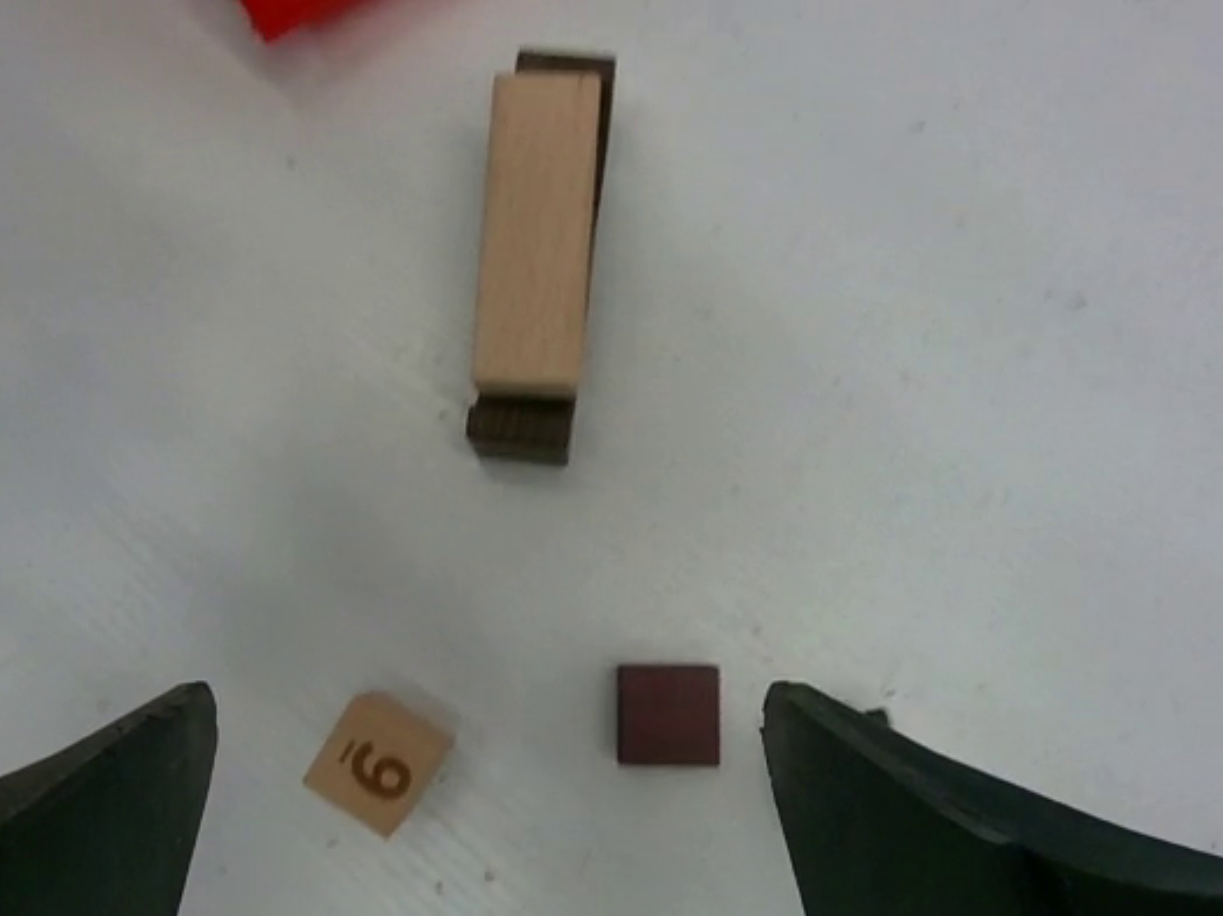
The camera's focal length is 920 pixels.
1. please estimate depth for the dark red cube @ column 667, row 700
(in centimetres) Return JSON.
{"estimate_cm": 26.3}
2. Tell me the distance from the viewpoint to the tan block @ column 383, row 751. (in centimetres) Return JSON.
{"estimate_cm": 25.3}
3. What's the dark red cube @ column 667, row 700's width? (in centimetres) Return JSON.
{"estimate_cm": 2.9}
